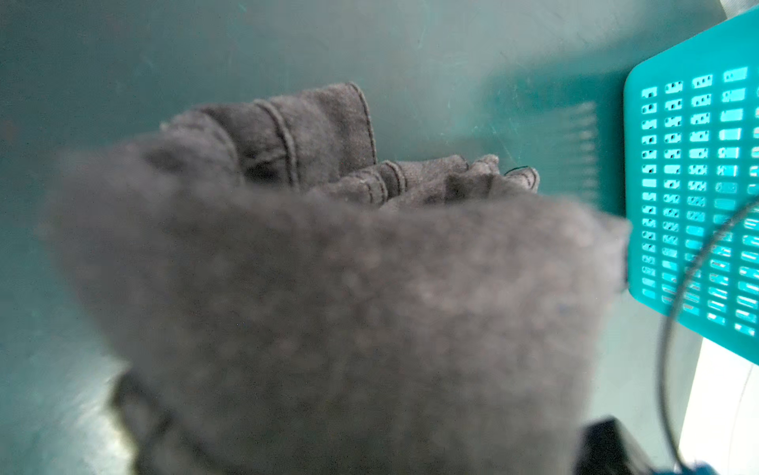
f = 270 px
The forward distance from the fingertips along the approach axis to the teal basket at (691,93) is thirteen centimetres.
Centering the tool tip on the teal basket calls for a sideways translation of twenty centimetres to the right.
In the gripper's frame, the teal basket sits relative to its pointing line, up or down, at nine centimetres up.
